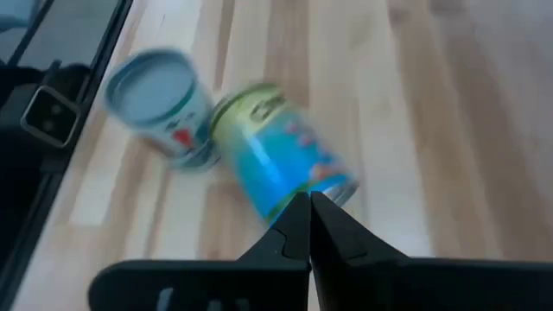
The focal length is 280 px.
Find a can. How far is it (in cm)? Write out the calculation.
Pixel: (282, 163)
Opposite edges: (242, 184), (311, 128)
Size in the image = √((311 - 242)² + (184 - 128)²) = 89 px
Physical size ≈ 6.2 cm
Distance = focal length × physical size / size in the image = 280 × 6.2 / 89 = 19.5 cm
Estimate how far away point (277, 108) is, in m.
0.196
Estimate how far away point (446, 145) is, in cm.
23.3
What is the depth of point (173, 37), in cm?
33.5
